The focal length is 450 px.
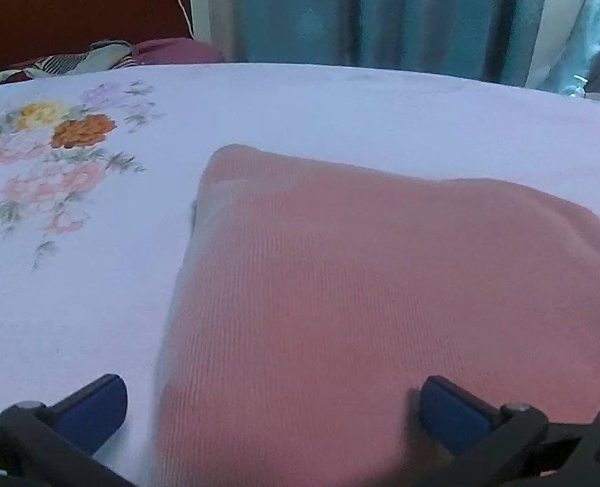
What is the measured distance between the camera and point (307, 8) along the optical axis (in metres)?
1.13

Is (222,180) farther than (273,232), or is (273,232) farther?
(222,180)

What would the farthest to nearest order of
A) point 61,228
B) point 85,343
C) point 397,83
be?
point 397,83 > point 61,228 > point 85,343

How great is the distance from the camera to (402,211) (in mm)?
250

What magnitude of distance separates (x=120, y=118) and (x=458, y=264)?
33.3cm

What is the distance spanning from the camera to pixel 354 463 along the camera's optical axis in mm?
153

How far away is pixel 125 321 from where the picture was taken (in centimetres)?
22.9

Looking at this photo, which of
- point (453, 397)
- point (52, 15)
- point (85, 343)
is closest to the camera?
point (453, 397)

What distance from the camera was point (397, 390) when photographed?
17.4cm

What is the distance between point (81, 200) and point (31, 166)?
88mm

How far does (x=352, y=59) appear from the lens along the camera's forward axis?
4.088 feet

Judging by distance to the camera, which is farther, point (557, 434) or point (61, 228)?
point (61, 228)

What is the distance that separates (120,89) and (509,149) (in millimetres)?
400

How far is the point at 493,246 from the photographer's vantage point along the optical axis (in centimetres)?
23.5

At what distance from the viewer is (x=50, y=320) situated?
0.735ft

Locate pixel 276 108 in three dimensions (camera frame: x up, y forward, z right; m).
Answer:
(0.125, 0.411, -0.021)

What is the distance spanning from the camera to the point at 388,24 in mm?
1168

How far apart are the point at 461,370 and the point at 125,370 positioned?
157 millimetres

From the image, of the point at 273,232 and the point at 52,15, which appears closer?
the point at 273,232

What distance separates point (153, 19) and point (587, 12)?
134.0 centimetres

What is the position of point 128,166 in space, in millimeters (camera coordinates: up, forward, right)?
(62, 338, -134)

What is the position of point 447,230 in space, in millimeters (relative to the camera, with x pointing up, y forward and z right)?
(8, 241, 81)

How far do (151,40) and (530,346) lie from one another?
52.69 inches
